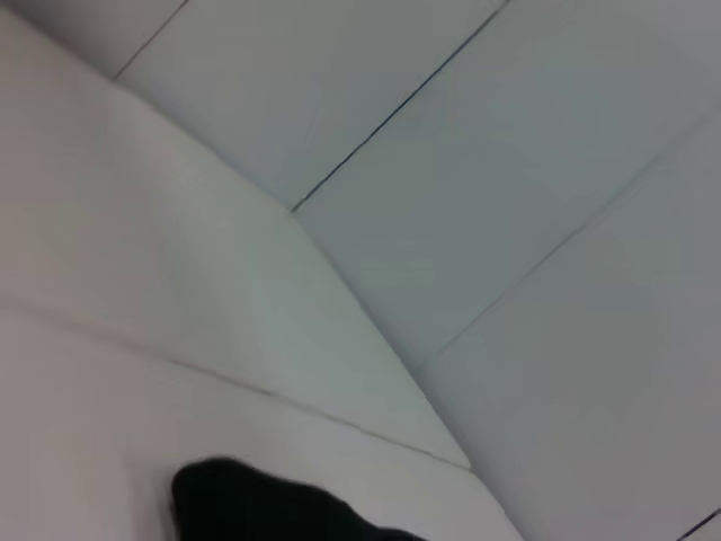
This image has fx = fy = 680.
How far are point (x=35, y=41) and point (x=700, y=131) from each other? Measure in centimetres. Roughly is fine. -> I get 81 centimetres.
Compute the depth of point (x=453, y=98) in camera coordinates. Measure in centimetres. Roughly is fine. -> The depth is 110 centimetres.
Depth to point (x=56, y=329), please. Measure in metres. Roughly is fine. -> Close to 0.37 metres.
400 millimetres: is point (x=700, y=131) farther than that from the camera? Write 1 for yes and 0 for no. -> 1
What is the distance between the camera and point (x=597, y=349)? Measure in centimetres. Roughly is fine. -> That's 88 centimetres.
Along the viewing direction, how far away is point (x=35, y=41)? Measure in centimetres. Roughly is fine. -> 73 centimetres or so.
